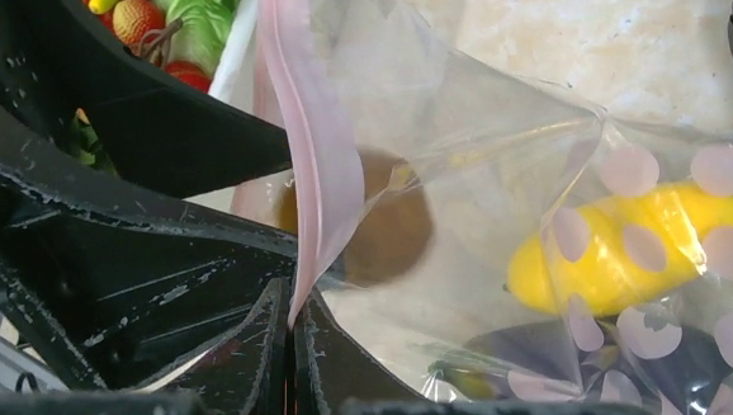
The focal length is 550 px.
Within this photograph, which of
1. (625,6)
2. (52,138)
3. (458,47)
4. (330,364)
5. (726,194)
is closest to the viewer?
(330,364)

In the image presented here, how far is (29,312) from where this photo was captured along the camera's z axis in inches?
4.94

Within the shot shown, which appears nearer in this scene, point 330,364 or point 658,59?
point 330,364

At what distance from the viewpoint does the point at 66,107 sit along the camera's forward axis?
18.7 centimetres

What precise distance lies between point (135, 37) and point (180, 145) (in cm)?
22.6

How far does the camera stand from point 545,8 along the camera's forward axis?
0.425 metres

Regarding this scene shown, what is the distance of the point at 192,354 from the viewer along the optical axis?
158 mm

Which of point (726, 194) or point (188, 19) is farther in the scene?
point (188, 19)

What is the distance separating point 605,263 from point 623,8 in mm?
206

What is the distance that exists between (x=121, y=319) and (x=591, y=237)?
23.9 centimetres

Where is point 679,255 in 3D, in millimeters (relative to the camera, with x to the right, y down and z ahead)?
(152, 24, 285)

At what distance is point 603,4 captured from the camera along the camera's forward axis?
0.408 m

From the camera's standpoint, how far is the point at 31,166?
116 millimetres

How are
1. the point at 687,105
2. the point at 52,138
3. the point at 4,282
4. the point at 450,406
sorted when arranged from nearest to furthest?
the point at 450,406 < the point at 4,282 < the point at 52,138 < the point at 687,105

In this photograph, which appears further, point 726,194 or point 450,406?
point 726,194

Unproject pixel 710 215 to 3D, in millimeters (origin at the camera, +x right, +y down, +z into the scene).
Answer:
(167, 4, 286)

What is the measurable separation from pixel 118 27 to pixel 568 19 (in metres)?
0.329

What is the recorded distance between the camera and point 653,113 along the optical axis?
375 millimetres

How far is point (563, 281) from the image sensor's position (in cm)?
30.2

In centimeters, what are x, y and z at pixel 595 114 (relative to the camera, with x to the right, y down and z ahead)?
(15.2, -6.2, 38.5)

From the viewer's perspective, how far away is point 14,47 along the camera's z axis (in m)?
0.161

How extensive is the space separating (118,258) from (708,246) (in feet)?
0.896

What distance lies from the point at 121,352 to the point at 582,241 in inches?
9.35
